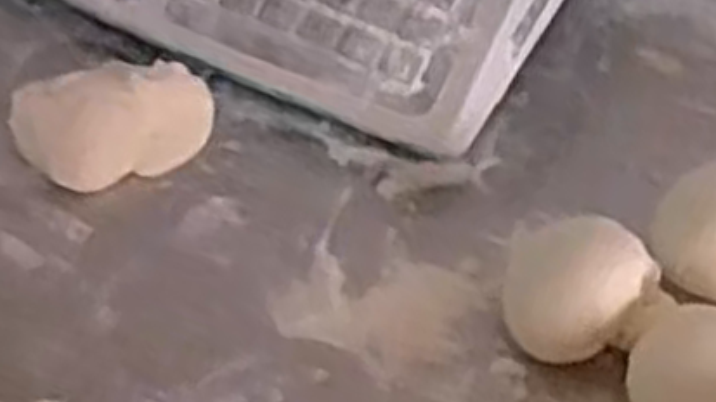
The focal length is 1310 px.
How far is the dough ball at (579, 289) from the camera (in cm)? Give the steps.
Endpoints: (502, 279), (659, 279)
True span ≈ 6.4 cm
Apparent span = 659 - 502 = 157 px
Depth = focal length * true span / apparent span = 1310 * 6.4 / 157 = 53.4 cm
